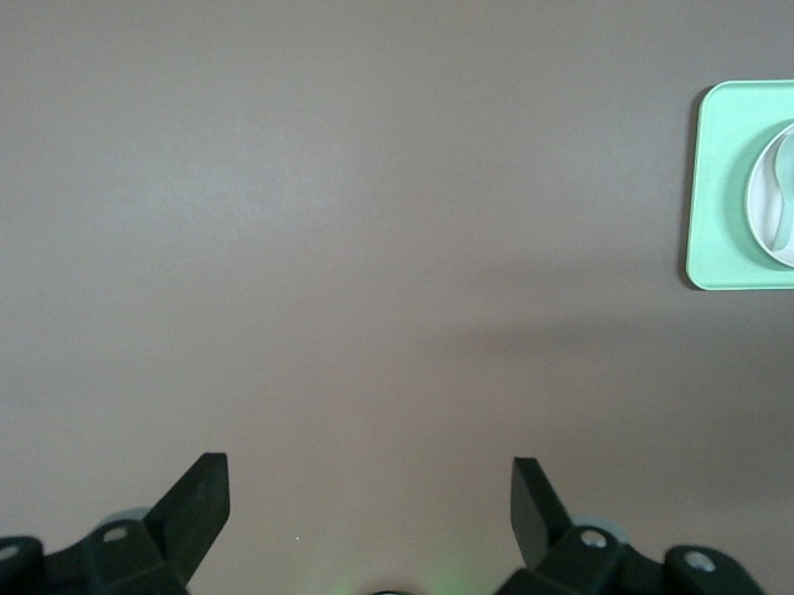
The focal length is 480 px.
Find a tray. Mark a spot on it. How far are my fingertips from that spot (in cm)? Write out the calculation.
Where the fingertips would meet: at (370, 484), depth ≈ 16.4 cm
Tray: at (742, 112), depth ≈ 61.5 cm
Forward = object depth - fingertip depth = 61.5 - 16.4 = 45.1 cm
Right of the fingertips ≈ 45.1 cm
Down from the fingertips ≈ -30.9 cm
Total distance = sqrt(forward^2 + right^2 + down^2) = sqrt(45.1^2 + 45.1^2 + (-30.9)^2) = 70.9 cm
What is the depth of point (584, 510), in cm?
69.3
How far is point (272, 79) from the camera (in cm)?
60.1
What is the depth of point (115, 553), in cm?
10.0
